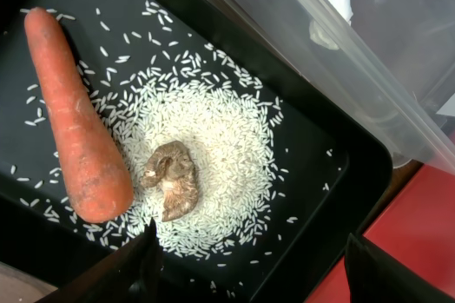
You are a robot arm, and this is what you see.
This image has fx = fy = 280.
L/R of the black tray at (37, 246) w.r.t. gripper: Left.
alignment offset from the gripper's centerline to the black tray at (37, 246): 13.3 cm left, then 5.9 cm down.
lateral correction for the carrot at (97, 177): Left.
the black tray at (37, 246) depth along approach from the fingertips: 5.8 cm.
